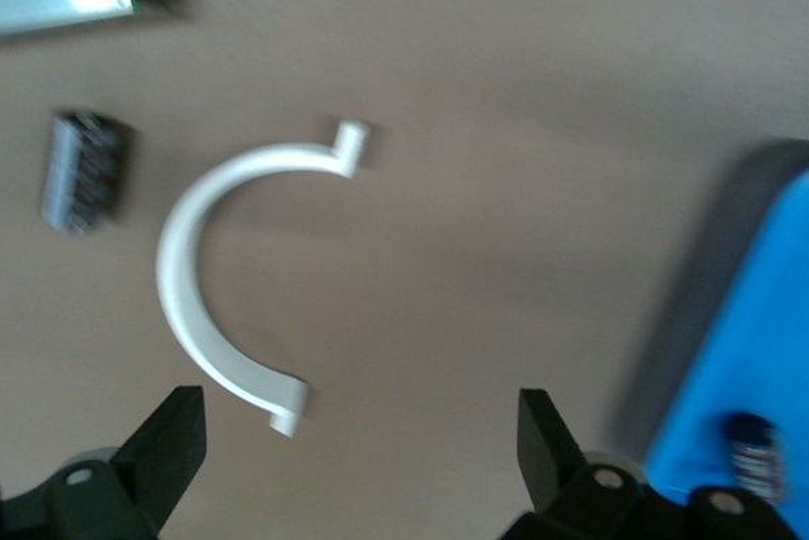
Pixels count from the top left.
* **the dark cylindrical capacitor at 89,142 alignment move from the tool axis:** left 15 centimeters and up 9 centimeters
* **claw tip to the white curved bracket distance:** 18 centimeters
